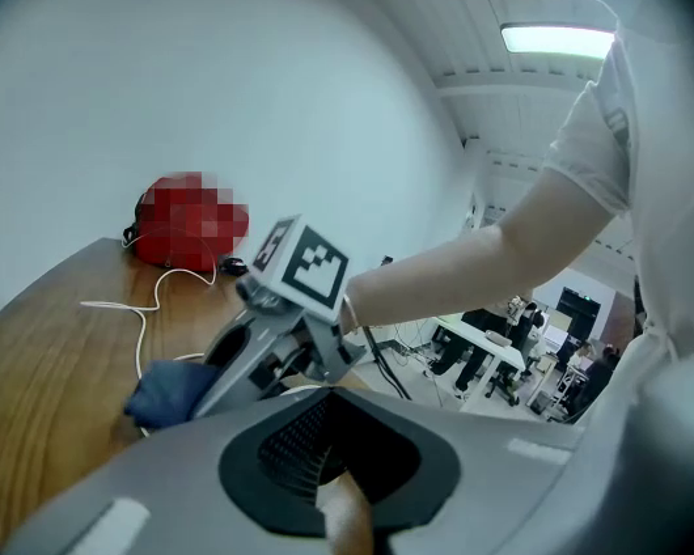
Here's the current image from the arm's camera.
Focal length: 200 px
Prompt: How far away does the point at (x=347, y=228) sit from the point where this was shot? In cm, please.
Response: approximately 132.7 cm

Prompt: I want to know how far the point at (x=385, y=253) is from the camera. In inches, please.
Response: approximately 67.4 in

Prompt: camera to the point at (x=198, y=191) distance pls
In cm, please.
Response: approximately 54.9 cm

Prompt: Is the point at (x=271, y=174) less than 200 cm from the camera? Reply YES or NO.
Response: YES

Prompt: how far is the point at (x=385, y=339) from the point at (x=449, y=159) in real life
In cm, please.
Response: approximately 219.3 cm

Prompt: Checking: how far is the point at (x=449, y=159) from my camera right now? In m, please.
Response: approximately 2.046 m

